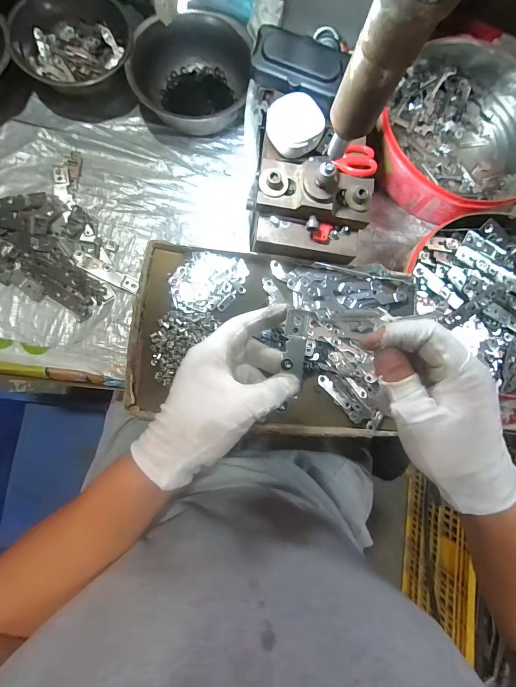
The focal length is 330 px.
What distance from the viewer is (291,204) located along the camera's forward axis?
13.24 inches

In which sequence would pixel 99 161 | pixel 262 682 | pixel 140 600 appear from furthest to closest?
pixel 99 161 → pixel 140 600 → pixel 262 682

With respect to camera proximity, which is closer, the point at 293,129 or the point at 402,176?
the point at 293,129

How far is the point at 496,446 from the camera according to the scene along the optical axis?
20.7 centimetres

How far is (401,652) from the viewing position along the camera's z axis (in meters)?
0.208

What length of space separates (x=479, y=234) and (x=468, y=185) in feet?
0.339

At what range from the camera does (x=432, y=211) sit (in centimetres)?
46.4

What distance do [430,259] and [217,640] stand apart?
464mm

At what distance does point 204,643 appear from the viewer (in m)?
0.193

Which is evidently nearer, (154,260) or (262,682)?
(262,682)

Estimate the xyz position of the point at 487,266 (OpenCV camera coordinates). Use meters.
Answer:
(0.312, -0.105, 0.446)

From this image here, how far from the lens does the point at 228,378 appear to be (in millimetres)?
250

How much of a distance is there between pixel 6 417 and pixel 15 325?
644 millimetres

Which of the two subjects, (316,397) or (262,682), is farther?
(316,397)

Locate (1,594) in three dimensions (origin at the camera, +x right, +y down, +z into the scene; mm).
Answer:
(-182, 178, 233)

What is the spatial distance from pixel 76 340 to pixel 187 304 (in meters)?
0.165

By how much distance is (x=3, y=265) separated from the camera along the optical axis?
403mm

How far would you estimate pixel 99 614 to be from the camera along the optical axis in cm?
21.3

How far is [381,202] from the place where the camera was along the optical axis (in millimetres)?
482

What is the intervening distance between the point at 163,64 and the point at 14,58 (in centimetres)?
17.9

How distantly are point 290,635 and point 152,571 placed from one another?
105mm

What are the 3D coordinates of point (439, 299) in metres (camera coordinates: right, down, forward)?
(0.247, -0.060, 0.448)

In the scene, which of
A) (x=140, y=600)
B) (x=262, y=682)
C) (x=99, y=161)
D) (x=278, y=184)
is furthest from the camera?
(x=99, y=161)
